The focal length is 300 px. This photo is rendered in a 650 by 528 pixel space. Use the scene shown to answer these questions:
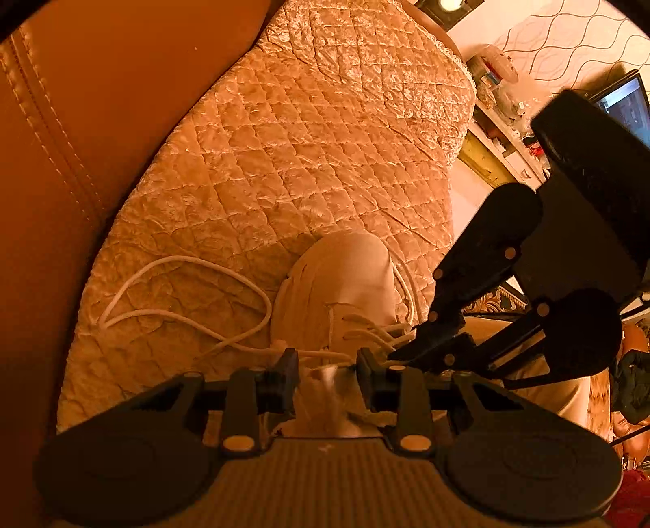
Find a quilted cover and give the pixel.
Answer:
[292, 154]

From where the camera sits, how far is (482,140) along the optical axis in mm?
1510

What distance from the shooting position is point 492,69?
119.4cm

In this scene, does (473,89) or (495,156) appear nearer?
(473,89)

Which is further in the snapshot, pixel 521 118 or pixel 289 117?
pixel 521 118

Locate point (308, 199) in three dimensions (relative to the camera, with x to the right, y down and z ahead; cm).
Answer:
(-2.5, -10.5, 37.1)

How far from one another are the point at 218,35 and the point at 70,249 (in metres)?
0.34

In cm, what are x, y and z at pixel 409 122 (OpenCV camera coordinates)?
(18.4, -36.0, 59.3)

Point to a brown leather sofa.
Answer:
(81,122)

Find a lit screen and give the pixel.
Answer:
(627,108)

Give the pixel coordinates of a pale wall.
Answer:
[568,45]

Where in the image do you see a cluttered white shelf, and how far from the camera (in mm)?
(503, 122), 1416 mm

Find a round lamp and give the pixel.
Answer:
(449, 3)

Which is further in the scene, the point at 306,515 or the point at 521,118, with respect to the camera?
the point at 521,118

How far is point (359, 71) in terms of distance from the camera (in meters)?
0.51

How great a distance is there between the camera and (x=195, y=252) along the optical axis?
0.907 ft

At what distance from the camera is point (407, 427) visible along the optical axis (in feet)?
0.21

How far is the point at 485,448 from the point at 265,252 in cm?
29.2

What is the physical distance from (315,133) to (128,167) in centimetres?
28.0

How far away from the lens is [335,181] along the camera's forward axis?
15.98 inches

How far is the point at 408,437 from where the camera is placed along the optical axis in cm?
6.1

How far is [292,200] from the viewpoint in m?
0.36

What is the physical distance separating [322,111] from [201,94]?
0.674 feet
